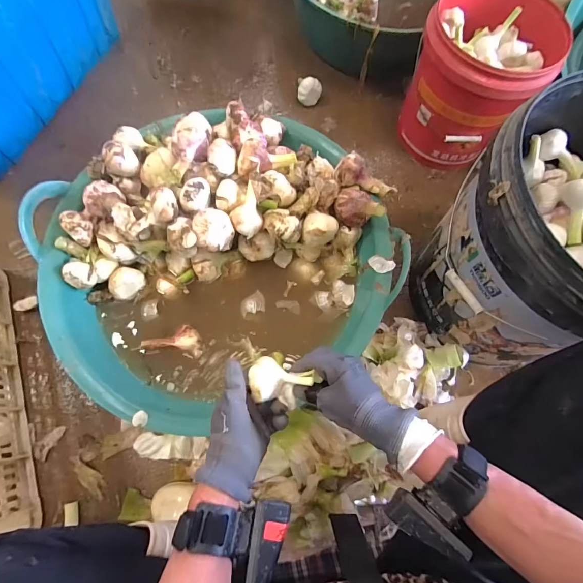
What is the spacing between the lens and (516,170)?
15.02 inches

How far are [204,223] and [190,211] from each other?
0.127 ft

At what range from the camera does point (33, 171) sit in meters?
0.802

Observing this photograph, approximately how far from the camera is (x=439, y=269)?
0.581m

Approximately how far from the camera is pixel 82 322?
1.734ft

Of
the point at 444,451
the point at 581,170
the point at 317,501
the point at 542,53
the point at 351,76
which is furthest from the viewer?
the point at 351,76

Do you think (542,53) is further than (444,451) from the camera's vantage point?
Yes

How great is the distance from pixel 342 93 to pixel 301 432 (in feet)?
2.834

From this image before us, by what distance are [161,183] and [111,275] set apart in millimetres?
172

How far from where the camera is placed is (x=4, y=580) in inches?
10.20

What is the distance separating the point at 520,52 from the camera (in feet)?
2.193

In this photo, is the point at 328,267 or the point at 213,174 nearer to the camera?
the point at 213,174

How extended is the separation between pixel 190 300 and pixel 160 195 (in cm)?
17.6

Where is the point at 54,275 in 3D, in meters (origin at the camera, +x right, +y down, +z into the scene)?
(-0.358, -0.023, 0.528)

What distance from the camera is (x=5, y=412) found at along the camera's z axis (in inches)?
22.70

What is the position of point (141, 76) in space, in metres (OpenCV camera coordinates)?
(-0.383, -0.548, 0.908)

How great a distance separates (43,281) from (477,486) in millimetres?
599

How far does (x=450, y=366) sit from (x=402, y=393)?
13.9 centimetres

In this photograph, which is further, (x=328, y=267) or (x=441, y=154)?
(x=441, y=154)

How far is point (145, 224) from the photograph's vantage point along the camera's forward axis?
1.698 ft

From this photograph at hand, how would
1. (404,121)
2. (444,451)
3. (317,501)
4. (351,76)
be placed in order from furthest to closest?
(351,76) > (404,121) > (317,501) > (444,451)

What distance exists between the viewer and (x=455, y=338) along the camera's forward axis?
0.625 m

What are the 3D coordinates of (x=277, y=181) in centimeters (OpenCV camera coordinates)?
(-2.2, -16.9, 54.0)
